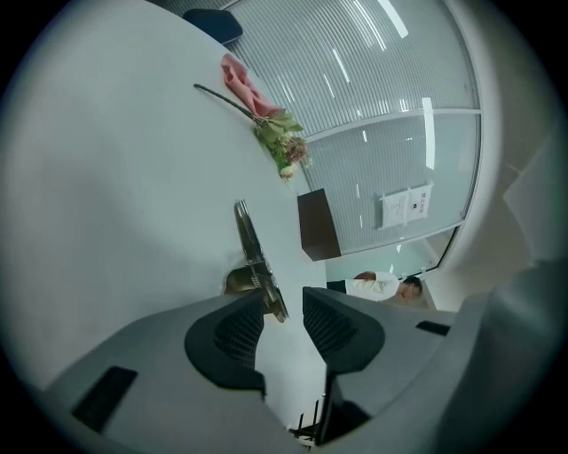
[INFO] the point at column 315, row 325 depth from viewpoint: 8.0 centimeters
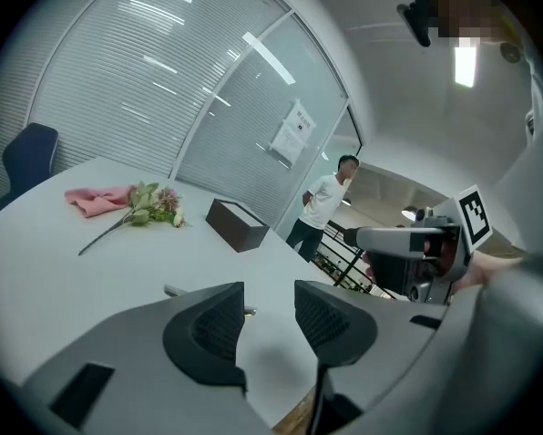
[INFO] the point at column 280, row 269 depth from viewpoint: 46.2 centimeters
